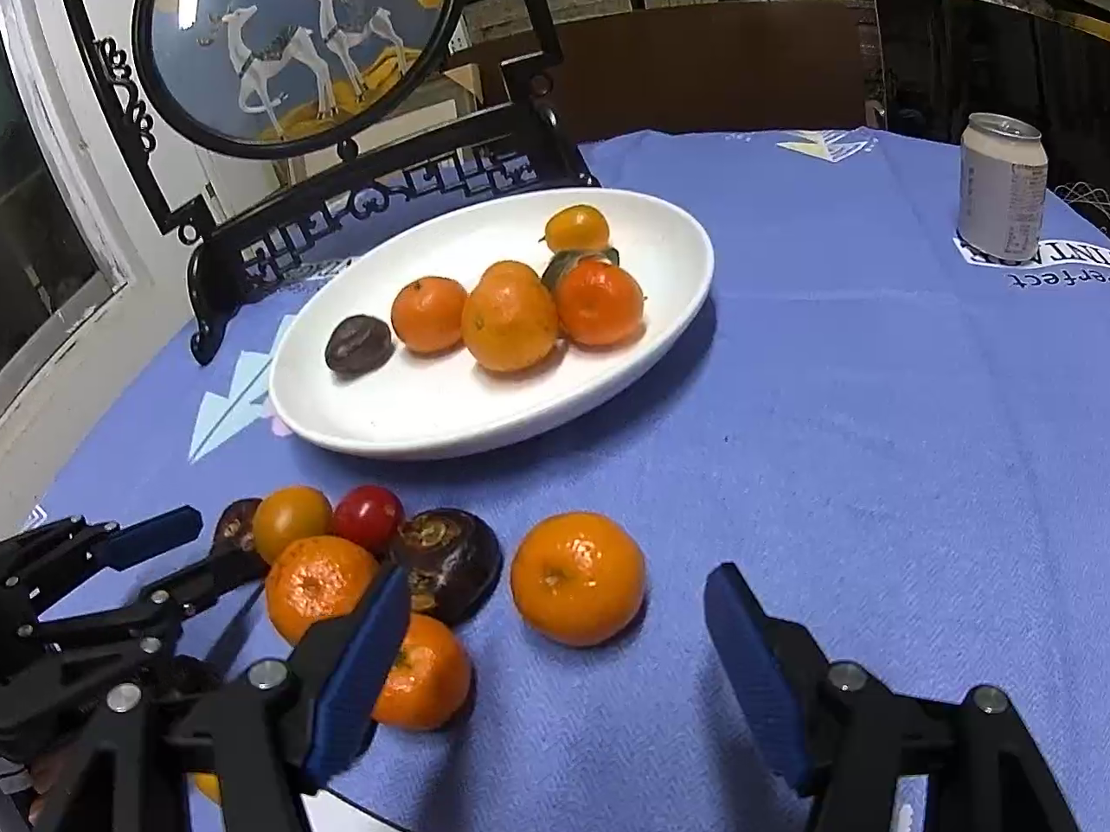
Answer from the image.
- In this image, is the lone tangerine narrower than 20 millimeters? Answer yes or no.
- No.
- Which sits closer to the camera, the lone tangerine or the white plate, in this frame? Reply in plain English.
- Of the lone tangerine and the white plate, nearest the camera position is the lone tangerine.
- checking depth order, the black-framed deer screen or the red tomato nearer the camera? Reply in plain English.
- Comparing how far the black-framed deer screen and the red tomato are from the camera, the nearer is the red tomato.
